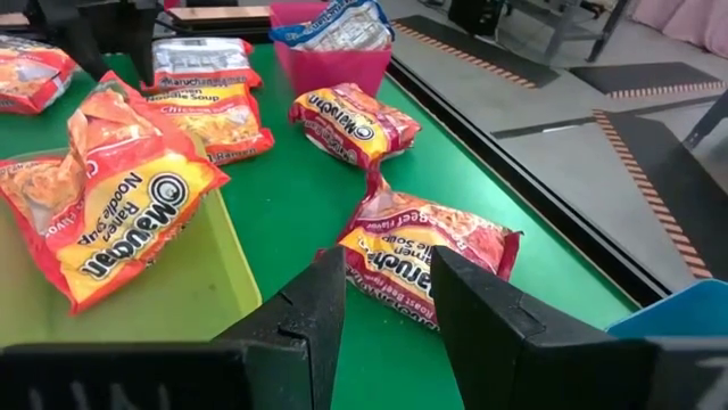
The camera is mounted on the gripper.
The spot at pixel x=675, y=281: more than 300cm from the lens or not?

No.

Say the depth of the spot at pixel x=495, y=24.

126.0in.

